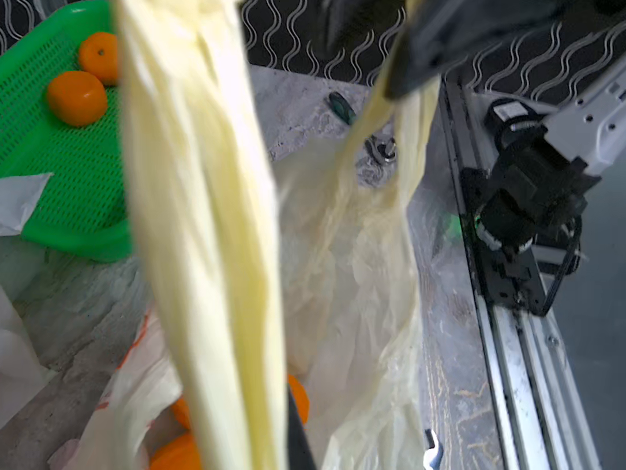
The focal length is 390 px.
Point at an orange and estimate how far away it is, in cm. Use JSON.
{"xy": [74, 93], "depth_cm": 53.2}
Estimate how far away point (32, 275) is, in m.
0.423
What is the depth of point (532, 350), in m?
0.418
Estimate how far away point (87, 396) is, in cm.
35.9
